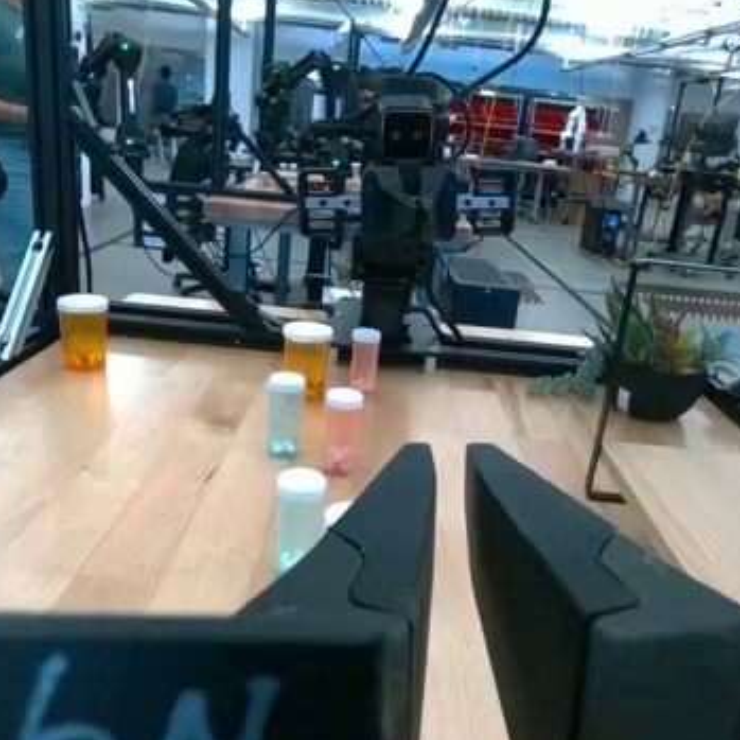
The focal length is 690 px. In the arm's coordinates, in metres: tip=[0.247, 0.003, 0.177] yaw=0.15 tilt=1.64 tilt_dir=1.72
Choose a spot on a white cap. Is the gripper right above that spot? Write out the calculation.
White cap: pixel (342, 397)
Going straight down, the gripper lands: below the image
Error right in the image: about -0.028 m
Error up in the image: about 0.371 m
Image right, in the arm's axes = (cos(yaw), sin(yaw)) = (cos(0.15), sin(0.15)) = (0.989, 0.149)
Image up, in the arm's axes = (-sin(yaw), cos(yaw)) = (-0.149, 0.989)
Move = error right * image right + error up * image up = -0.028 * (0.989, 0.149) + 0.371 * (-0.149, 0.989) = (-0.083, 0.363) m
New position = tip + move = (0.247, 0.003) + (-0.083, 0.363) = (0.164, 0.366) m
Length of the move = sqrt((-0.083)^2 + 0.363^2) = 0.372 m
Lined up (within 0.02 m)? 0.372 >= 0.02, so no
